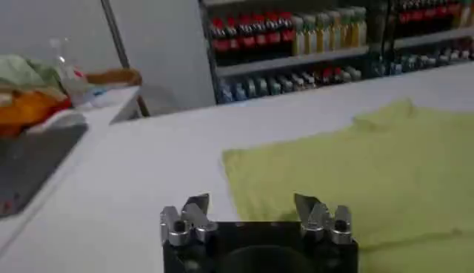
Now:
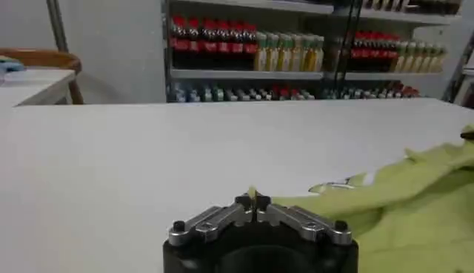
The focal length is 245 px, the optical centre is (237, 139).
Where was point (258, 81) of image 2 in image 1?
[299, 66]
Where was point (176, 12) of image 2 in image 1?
[214, 15]
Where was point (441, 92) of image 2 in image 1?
out of view
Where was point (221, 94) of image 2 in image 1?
[264, 84]
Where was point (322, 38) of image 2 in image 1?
[364, 9]
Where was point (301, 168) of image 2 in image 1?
[329, 153]
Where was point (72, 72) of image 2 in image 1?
[138, 88]
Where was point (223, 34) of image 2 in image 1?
[259, 27]
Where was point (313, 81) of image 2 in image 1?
[358, 56]
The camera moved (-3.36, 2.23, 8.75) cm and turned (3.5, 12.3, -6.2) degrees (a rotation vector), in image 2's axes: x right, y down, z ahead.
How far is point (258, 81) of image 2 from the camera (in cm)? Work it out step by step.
Same point in image 1: (299, 66)
Lens distortion: small
With the camera's turn undone = (299, 66) rotated by (-3.5, -12.3, 6.2) degrees = (251, 88)
Disparity in x = 251 - 258 = -7 px, too small to triangulate
Depth ~ 159.2 cm
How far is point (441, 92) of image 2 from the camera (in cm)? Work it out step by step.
Same point in image 1: out of view, so can't triangulate
Depth ~ 251.6 cm
